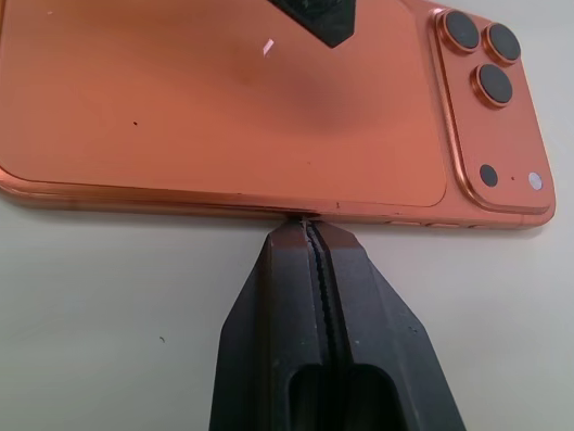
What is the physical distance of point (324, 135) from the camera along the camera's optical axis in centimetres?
10.5

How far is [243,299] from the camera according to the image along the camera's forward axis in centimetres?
7.2

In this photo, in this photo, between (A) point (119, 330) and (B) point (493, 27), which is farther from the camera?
(B) point (493, 27)

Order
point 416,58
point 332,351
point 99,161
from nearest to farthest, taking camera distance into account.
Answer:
point 332,351 → point 99,161 → point 416,58

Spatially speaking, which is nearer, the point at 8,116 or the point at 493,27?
the point at 8,116

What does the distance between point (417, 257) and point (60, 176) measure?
0.087 meters

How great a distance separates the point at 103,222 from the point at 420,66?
102 millimetres

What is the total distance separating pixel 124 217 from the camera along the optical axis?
0.289 feet

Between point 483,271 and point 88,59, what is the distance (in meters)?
0.115

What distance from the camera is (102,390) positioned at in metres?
0.076

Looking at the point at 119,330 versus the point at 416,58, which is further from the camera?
the point at 416,58

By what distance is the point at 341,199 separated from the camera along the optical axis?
4.01 inches

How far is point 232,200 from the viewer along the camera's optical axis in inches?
3.60

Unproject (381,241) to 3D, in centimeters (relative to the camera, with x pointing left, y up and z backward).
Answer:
(-2.4, -0.7, -10.9)

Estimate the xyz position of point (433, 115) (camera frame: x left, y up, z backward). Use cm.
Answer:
(-4.3, 2.9, -12.6)

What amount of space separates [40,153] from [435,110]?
0.105 m

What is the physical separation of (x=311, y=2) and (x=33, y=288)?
0.269 ft

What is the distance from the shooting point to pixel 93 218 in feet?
0.281

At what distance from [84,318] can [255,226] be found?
0.040m

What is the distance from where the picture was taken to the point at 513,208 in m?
0.130

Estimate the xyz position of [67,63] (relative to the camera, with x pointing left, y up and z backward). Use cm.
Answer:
(4.5, 3.1, -8.5)

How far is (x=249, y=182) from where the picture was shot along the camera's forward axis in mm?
94

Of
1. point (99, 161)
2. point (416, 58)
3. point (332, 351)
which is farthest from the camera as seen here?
point (416, 58)
